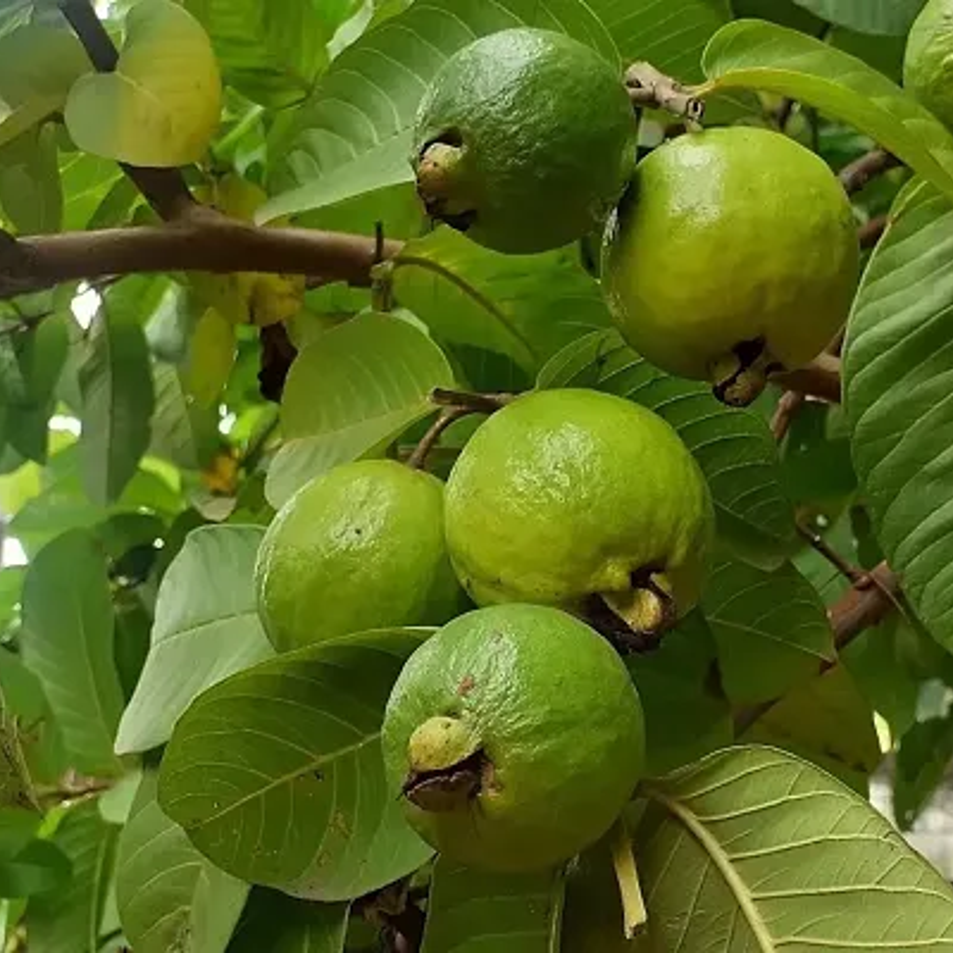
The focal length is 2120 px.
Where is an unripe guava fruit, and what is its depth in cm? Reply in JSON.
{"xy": [732, 258], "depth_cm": 44.8}
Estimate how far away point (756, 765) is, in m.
0.446
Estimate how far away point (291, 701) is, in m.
0.463
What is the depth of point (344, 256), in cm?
62.3
